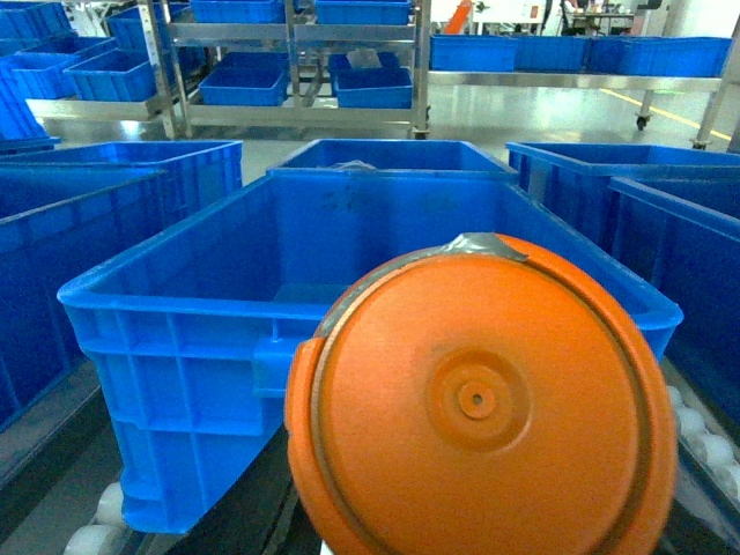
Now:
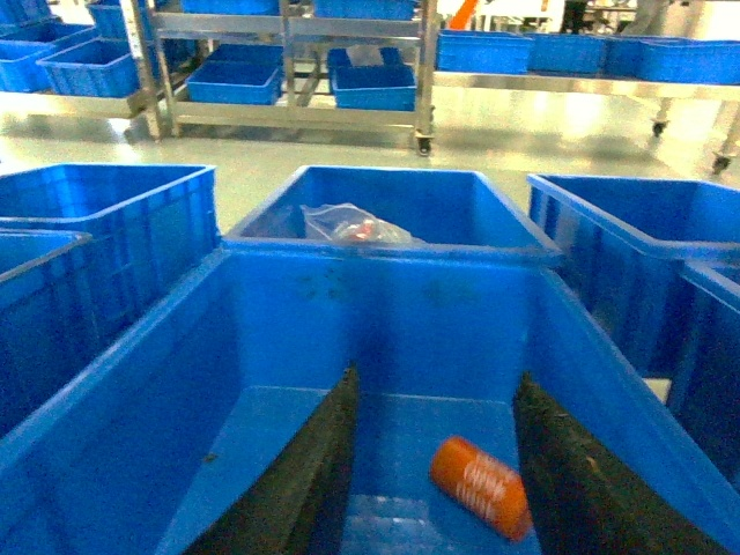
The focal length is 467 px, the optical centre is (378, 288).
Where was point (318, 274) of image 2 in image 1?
[338, 190]
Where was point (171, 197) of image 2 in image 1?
[211, 159]
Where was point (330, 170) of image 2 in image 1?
[338, 142]
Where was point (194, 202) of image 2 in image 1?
[227, 169]
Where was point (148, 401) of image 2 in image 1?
[233, 247]
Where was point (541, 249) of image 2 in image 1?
[504, 171]
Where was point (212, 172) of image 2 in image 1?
[240, 145]
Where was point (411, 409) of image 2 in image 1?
hidden
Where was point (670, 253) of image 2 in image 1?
[602, 172]
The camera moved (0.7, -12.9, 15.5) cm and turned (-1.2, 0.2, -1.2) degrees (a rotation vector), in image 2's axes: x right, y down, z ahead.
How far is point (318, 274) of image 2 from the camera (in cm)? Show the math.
Match in image 1: (338, 190)
Lens distortion: small
Corrected for the turn = (338, 190) rotated by (1.2, -0.2, 1.2) degrees = (338, 179)
Disparity in y = 179 − 274 = -95 px
Pixels from centre = 179 − 288 = -109 px
Depth = (focal length × move down − pixels from centre × move ahead) / disparity = (467 × (-12.9) − (-109) × 15.5) / (-95) = (-6024.3 − (-1689.5)) / (-95) = -4334.8 / (-95) = 45.6 cm
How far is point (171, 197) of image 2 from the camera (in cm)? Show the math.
Match in image 1: (211, 159)
Lens distortion: small
Corrected for the turn = (211, 159) rotated by (1.2, -0.2, 1.2) degrees = (211, 145)
Disparity in y = 145 − 197 = -52 px
Pixels from centre = 145 − 288 = -143 px
Depth = (focal length × move down − pixels from centre × move ahead) / disparity = (467 × (-12.9) − (-143) × 15.5) / (-52) = (-6024.3 − (-2216.5)) / (-52) = -3807.8 / (-52) = 73.2 cm
